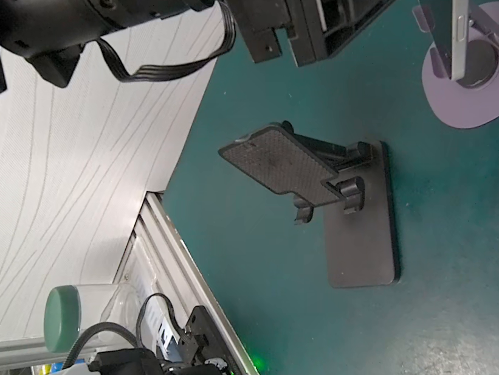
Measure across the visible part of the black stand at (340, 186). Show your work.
Real size ≈ 9.5 cm
Opposite edges: (297, 223), (385, 148)
Size in the image = sqrt((385 - 297)^2 + (223 - 148)^2) = 116 px
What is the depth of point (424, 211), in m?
0.320
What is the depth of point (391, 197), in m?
0.342
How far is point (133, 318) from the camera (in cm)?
61.6
